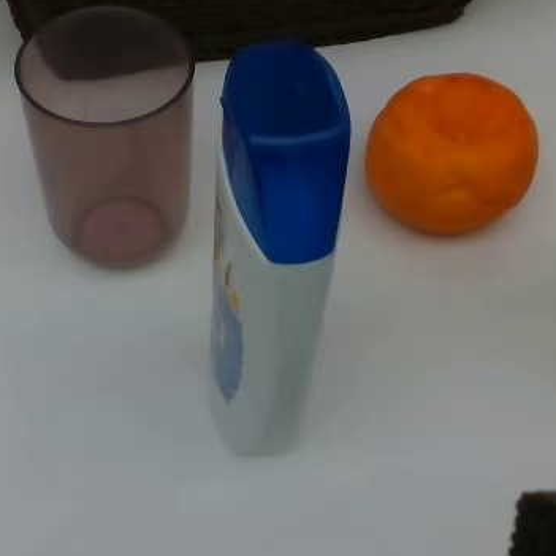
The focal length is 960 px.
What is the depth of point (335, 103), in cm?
26.2
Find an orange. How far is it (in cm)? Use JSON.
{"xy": [453, 152], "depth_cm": 41.0}
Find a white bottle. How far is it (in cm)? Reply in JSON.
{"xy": [276, 246], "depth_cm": 27.1}
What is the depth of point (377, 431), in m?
0.391
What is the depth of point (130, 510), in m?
0.372
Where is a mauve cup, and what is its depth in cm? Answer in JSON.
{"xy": [106, 133], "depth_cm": 35.6}
